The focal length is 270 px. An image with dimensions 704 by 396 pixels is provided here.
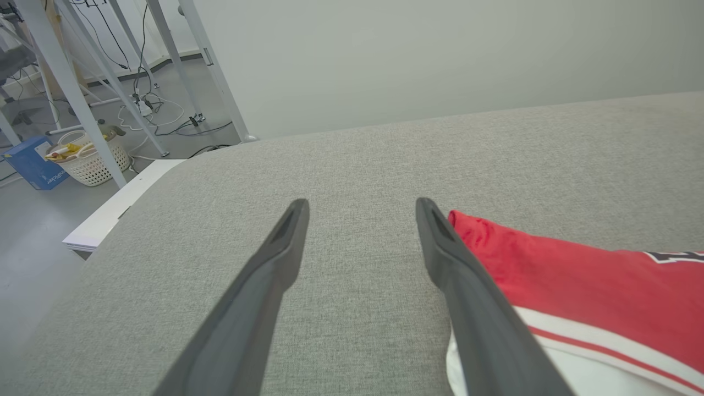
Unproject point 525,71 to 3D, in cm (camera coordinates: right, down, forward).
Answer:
(36.5, -24.5, 55.4)

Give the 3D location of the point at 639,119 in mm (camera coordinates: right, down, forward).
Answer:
(361, -86, 319)

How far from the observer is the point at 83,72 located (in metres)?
2.272

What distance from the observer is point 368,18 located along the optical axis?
50.8cm

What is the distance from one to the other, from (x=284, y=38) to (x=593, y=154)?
0.545 m

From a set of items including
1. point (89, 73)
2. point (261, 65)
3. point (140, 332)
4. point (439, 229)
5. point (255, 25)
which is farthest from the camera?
point (89, 73)

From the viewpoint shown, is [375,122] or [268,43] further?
[375,122]

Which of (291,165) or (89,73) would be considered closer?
(291,165)

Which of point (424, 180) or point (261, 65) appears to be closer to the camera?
point (424, 180)

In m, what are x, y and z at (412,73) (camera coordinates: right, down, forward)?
(0.130, -0.244, 0.571)

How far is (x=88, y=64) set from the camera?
86.67 inches

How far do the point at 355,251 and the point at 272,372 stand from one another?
0.339ft

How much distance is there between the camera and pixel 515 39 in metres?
0.515

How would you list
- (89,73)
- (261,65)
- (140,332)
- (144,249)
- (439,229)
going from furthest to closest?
1. (89,73)
2. (261,65)
3. (144,249)
4. (140,332)
5. (439,229)

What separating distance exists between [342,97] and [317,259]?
473 mm

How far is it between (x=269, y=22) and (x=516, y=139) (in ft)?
1.621

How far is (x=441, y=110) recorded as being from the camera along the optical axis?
620 millimetres

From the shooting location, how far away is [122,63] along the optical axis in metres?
2.077

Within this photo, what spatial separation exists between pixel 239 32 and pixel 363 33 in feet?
0.830

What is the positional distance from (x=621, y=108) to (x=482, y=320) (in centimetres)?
47.2

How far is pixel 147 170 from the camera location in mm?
808

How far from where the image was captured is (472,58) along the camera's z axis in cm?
54.4

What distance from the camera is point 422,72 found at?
22.37 inches
